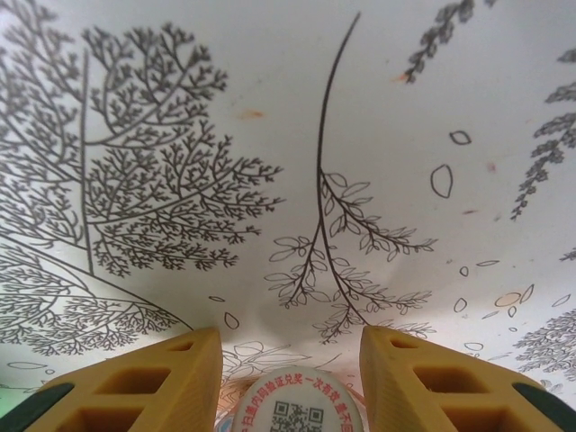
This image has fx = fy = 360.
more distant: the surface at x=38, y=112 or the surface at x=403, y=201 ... the surface at x=403, y=201
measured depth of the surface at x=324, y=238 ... 7.0 centimetres
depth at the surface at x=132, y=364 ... 7.1 centimetres
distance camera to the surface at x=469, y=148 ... 5.8 centimetres
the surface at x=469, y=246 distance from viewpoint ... 7.8 centimetres
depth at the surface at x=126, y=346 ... 9.3 centimetres
